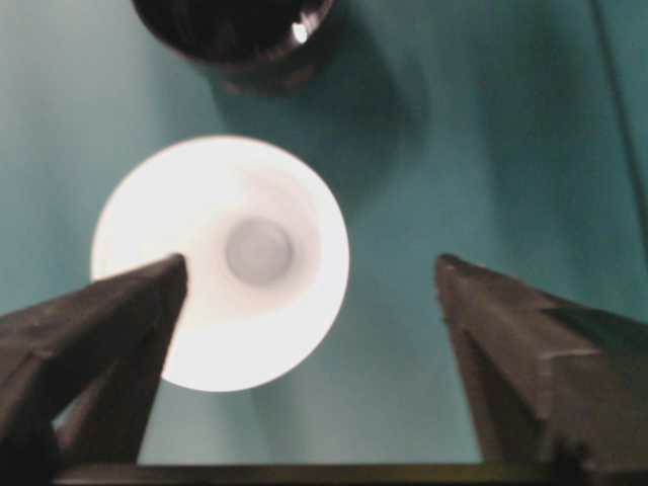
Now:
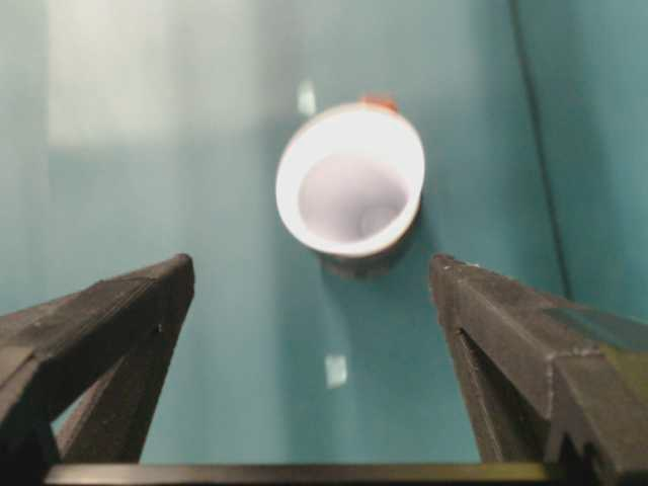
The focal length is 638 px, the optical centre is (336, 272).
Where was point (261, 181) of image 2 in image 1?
out of view
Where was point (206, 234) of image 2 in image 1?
[41, 49]
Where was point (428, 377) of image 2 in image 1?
[410, 234]
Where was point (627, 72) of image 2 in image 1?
out of view
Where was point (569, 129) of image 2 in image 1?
out of view
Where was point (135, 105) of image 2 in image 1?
out of view
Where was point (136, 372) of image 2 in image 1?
on the gripper
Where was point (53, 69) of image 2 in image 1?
out of view
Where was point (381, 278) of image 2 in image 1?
[323, 88]
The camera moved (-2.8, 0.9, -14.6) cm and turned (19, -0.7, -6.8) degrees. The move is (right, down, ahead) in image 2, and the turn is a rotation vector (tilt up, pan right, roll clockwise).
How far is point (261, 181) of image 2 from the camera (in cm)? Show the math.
In image 1: out of view, so can't triangulate
Estimated depth ≈ 44.8 cm
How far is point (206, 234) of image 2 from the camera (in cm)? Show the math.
In image 1: (41, 49)
Lens distortion: small
Corrected for the turn = (41, 49) rotated by (-19, 0.7, 6.8) degrees = (83, 239)
Disparity in x = 83 - 206 = -123 px
Pixels from centre = 83 - 336 = -253 px
Depth = (focal length · move right - pixels from centre · move ahead) / disparity = (638 · (-2.8) - (-253) · (-14.6)) / (-123) = (-1786.4 - 3693.8) / (-123) = -5480.2 / (-123) = 44.6 cm
